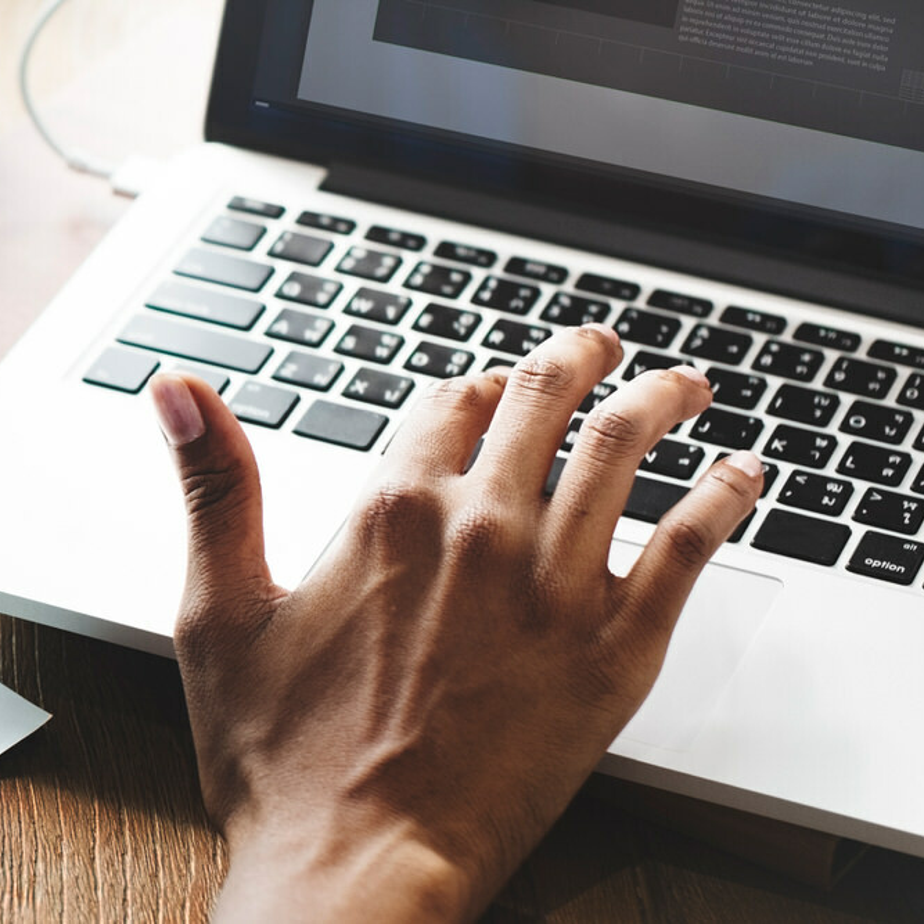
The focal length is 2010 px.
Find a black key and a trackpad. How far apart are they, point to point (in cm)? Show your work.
Black key: at (194, 342), depth ≈ 51.3 cm
Trackpad: at (700, 649), depth ≈ 45.4 cm
Gap in the image plane ≈ 13.9 cm
Depth gap = 51.3 - 45.4 = 5.9 cm
Distance = sqrt(gap in the image plane^2 + depth gap^2) = sqrt(13.9^2 + 5.9^2) = 15.1 cm
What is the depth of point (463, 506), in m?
0.442
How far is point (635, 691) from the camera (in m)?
0.429
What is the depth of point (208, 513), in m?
0.442
